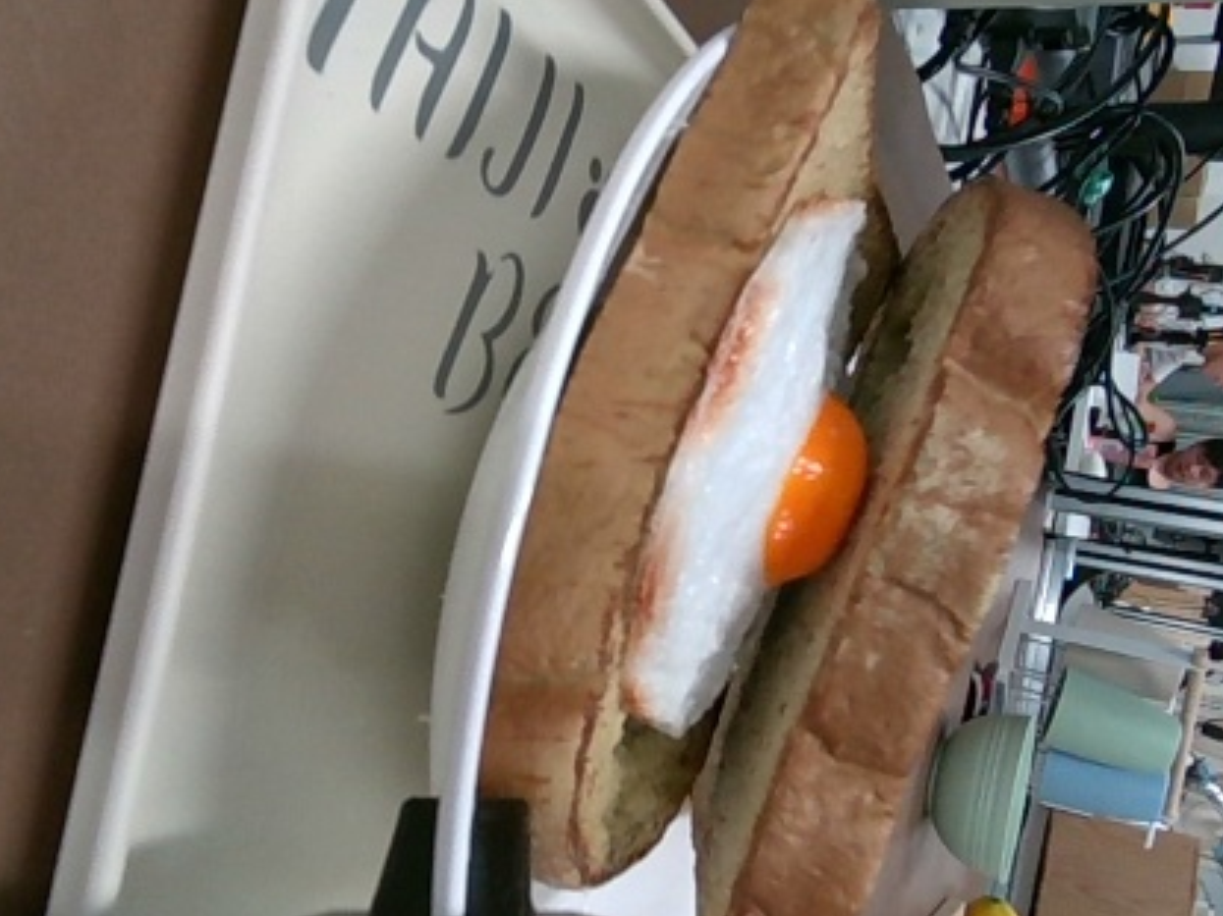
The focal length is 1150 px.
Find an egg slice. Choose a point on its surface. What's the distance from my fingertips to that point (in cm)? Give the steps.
Where the fingertips would meet: pixel (462, 865), depth ≈ 16.4 cm
Egg slice: pixel (770, 463), depth ≈ 16.6 cm
Ahead = object depth − fingertip depth = 16.6 − 16.4 = 0.2 cm
Right of the fingertips ≈ 4.5 cm
Down from the fingertips ≈ -5.8 cm
Total distance = √(ahead² + right² + down²) = √(0.2² + 4.5² + (-5.8)²) = 7.3 cm
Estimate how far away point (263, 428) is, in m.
0.150
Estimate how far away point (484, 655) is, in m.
0.134
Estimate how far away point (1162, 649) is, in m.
1.071
